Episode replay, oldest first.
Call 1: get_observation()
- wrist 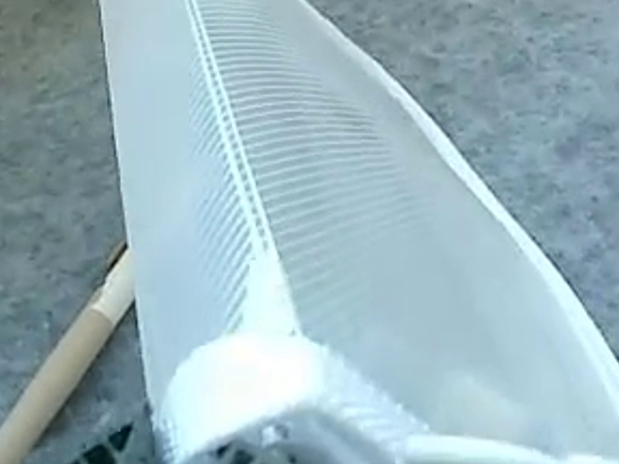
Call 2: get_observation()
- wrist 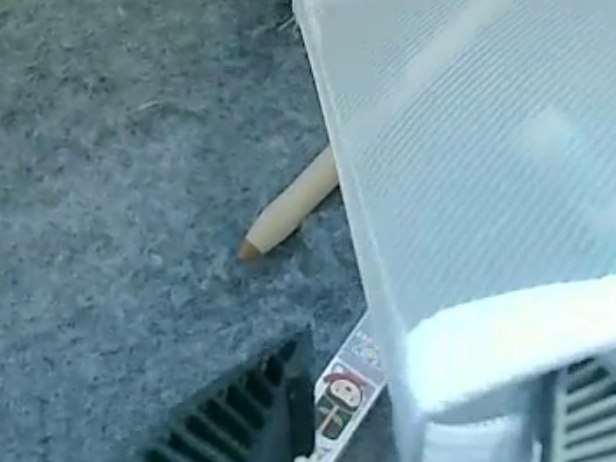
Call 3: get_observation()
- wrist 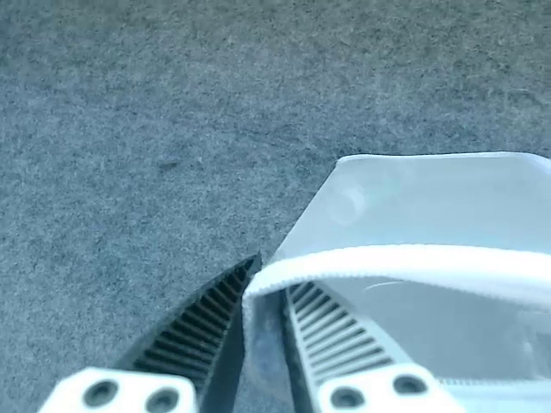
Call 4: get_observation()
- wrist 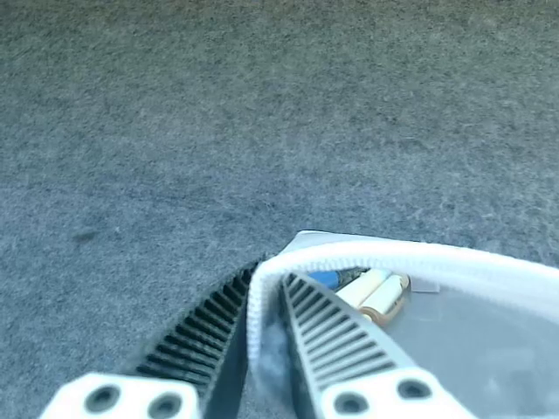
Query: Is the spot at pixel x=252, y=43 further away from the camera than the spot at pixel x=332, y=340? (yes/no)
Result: Yes
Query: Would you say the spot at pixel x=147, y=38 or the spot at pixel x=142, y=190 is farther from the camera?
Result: spot at pixel x=147, y=38
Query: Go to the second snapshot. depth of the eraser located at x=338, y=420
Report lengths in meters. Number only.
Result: 0.209
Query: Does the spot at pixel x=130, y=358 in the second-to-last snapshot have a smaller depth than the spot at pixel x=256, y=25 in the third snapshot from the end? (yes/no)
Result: Yes
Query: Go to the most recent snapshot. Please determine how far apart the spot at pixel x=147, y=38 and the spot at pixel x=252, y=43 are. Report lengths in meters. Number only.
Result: 0.092
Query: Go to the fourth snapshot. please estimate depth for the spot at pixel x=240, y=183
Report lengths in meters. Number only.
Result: 0.298
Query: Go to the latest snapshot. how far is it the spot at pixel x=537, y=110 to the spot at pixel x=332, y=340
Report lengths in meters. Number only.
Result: 0.311
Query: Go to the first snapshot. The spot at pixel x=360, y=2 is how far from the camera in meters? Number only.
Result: 0.397
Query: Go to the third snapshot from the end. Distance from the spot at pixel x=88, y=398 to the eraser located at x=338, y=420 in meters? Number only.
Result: 0.074
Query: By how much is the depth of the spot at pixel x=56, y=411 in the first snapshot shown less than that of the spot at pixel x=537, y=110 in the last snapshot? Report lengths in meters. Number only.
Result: 0.053
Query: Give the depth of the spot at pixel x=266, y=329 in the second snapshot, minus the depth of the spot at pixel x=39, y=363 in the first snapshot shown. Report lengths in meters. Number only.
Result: -0.039
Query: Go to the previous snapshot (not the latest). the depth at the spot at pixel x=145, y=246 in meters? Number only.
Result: 0.278
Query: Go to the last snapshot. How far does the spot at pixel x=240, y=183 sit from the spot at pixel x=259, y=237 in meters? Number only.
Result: 0.045
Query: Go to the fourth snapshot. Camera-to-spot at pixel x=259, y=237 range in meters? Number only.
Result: 0.285
